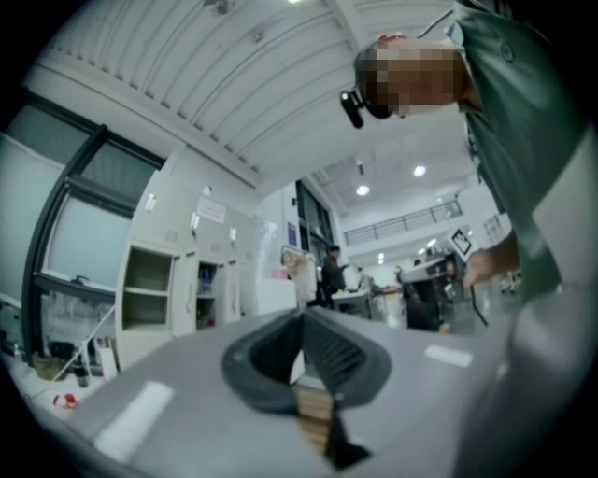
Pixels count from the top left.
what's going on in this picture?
a fisheye view over a grey surface with a black gripper shows a person in a green top leaning in on the right, with pale cabinets, windows and other people in a large room behind.
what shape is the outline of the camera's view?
roughly circular, with dark corners
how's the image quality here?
it's a bit soft and heavily distorted by the fisheye lens, and the person's face is pixelated.
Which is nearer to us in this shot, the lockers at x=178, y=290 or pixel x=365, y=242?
lockers at x=178, y=290
